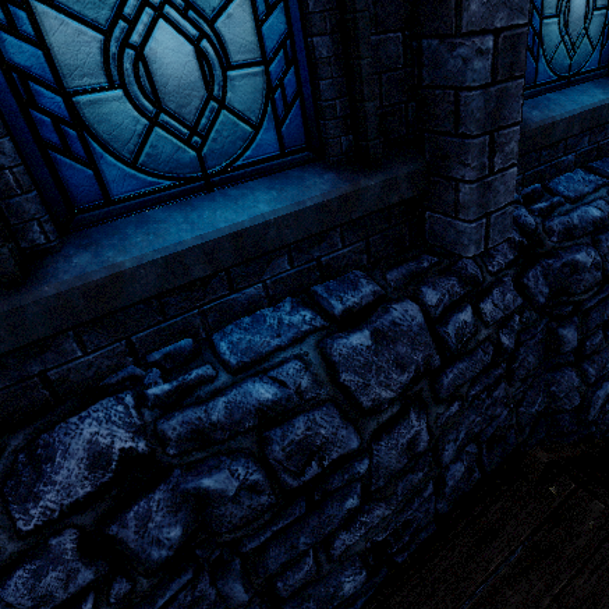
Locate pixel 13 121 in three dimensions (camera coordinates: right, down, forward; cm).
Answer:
(-105, -67, 178)

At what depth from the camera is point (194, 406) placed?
2209 millimetres

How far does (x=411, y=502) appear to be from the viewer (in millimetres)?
2897

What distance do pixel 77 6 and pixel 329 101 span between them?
1.09m

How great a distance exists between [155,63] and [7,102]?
55 centimetres

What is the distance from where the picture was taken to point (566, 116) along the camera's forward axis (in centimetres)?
303

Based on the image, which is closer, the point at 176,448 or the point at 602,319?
the point at 176,448

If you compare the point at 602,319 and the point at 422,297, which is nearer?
the point at 422,297

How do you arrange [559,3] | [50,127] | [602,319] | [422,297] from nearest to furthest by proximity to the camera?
[50,127] < [422,297] < [559,3] < [602,319]

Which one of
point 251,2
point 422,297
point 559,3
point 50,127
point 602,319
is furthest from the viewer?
point 602,319

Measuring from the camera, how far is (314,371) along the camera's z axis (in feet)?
7.75

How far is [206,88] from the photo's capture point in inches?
80.5

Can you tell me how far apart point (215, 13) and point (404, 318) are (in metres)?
1.74

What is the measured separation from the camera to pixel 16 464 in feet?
6.57

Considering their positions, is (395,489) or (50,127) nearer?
(50,127)

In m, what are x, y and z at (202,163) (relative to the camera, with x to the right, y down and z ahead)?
(-0.46, -0.66, 2.16)

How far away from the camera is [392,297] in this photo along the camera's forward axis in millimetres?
2679

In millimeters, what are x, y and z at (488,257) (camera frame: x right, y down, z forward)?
(1313, -335, 3009)

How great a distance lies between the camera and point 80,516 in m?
1.98

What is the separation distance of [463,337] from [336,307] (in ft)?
2.91

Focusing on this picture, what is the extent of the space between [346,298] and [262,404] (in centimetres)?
78

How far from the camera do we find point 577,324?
3390 millimetres

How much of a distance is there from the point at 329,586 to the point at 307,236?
203 cm
